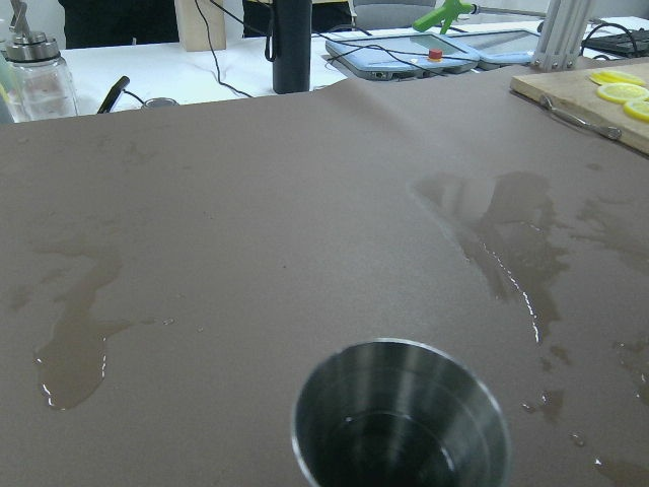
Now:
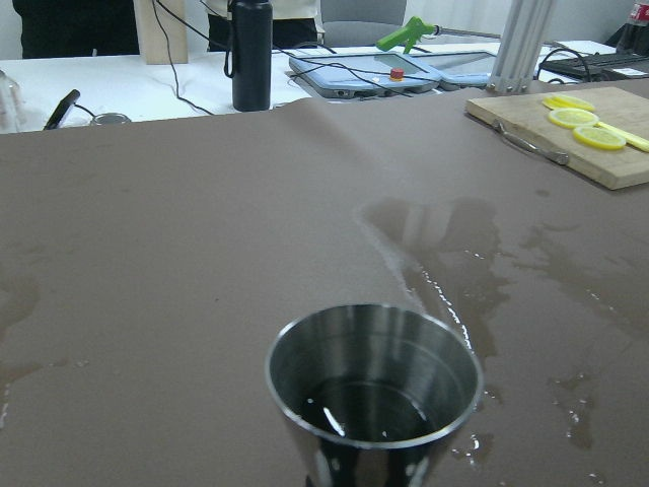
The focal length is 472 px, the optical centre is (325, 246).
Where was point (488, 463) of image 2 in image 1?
[559, 417]
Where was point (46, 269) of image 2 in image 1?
[122, 238]
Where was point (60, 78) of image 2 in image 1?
[104, 66]
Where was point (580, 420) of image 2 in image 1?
[647, 381]
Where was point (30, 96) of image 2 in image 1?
[80, 84]
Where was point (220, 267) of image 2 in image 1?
[284, 237]
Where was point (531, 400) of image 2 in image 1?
[597, 361]
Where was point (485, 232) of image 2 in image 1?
[539, 205]
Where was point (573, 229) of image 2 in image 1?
[628, 202]
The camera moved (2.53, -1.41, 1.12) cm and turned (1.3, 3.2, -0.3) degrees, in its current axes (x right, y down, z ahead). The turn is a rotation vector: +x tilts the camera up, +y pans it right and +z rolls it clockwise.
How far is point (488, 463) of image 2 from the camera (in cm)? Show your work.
Same point in image 1: (559, 417)
Lens distortion: small
With the camera's turn undone = (559, 417) rotated by (-1.3, -3.2, 0.3) degrees = (528, 426)
Disparity in x = 528 - 488 = 40 px
Pixels from centre = 528 - 325 = 203 px
Depth = (focal length * move right - pixels from centre * move ahead) / disparity = (472 * 2.53 - 203 * 1.12) / 40 = (1194.16 - 227.36) / 40 = 966.8 / 40 = 24.2 cm
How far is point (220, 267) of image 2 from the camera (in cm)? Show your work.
Same point in image 1: (284, 237)
Lens distortion: small
With the camera's turn undone = (284, 237) rotated by (-1.3, -3.2, 0.3) degrees = (257, 247)
Disparity in x = 257 - 220 = 37 px
Pixels from centre = 257 - 325 = -68 px
Depth = (focal length * move right - pixels from centre * move ahead) / disparity = (472 * 2.53 - (-68) * 1.12) / 37 = (1194.16 - (-76.16)) / 37 = 1270.32 / 37 = 34.3 cm
